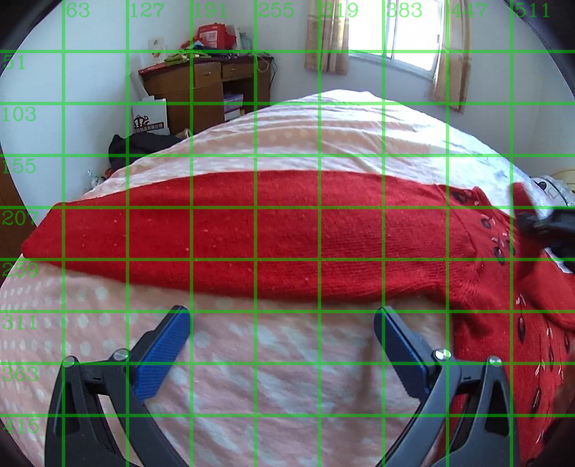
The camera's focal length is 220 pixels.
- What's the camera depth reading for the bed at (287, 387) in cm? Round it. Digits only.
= 9
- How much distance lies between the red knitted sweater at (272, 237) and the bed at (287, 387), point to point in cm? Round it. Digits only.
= 9
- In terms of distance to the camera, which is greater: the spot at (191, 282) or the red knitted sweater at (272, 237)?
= red knitted sweater at (272, 237)
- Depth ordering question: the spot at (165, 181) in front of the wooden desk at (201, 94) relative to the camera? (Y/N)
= Y.
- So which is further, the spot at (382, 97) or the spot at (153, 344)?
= spot at (382, 97)
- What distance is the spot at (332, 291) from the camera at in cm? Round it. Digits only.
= 12
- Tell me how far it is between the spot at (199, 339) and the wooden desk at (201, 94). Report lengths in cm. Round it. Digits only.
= 156
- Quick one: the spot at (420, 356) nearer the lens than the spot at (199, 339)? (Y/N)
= Y.
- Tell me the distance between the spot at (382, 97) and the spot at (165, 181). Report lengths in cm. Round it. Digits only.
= 211
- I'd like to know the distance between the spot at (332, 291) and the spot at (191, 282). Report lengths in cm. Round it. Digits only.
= 8
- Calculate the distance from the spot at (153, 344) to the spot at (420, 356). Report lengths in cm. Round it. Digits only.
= 10
